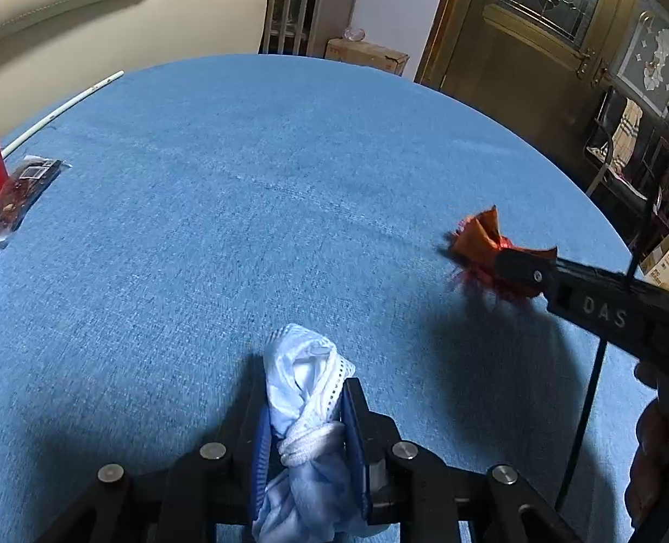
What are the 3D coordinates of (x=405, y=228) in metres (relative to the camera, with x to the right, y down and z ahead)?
(0.049, -0.030, 0.223)

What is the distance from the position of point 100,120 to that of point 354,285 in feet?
1.014

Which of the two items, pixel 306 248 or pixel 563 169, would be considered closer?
pixel 306 248

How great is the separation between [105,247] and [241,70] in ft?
1.127

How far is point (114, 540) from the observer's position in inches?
1.48

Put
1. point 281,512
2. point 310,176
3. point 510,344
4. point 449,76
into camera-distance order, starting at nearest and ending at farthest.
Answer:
1. point 281,512
2. point 510,344
3. point 310,176
4. point 449,76

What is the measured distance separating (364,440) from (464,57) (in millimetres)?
2579

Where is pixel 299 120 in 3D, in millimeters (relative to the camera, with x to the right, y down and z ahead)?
(-31, -146, 298)

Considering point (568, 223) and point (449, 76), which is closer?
point (568, 223)

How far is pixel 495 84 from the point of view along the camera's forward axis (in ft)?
6.360

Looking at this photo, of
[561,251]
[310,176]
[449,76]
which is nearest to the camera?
[310,176]

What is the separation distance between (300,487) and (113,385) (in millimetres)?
94

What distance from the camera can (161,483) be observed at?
0.060 m

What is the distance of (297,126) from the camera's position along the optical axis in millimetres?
290

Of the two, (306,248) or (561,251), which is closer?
(306,248)

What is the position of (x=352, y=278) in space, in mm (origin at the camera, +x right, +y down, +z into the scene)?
(10, 4, 183)

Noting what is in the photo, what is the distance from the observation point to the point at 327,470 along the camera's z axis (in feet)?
0.280

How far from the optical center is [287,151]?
256 mm

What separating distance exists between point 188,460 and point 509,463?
15.0cm

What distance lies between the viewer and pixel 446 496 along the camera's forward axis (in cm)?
5.8

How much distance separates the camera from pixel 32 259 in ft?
0.464

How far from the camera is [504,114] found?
2.070 m

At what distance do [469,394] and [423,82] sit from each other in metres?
2.511
